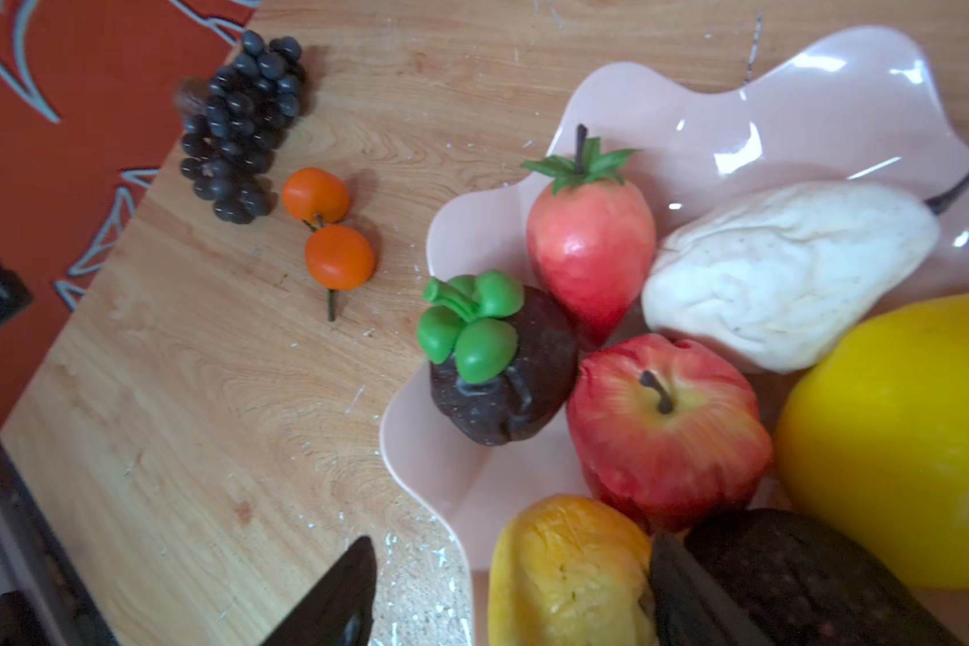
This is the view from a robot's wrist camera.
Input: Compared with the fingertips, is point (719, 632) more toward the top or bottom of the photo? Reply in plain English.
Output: Point (719, 632) is nearer the bottom of the photo than the fingertips.
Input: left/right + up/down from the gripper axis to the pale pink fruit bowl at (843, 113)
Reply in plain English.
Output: The sideways and vertical offset from the gripper's axis to the pale pink fruit bowl at (843, 113) is 13 cm to the right and 9 cm up.
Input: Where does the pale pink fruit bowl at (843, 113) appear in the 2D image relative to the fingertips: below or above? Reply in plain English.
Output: In the 2D image, the pale pink fruit bowl at (843, 113) is above the fingertips.
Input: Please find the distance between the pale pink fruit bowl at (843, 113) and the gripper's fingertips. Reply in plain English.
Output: The gap from the gripper tips to the pale pink fruit bowl at (843, 113) is around 19 cm.
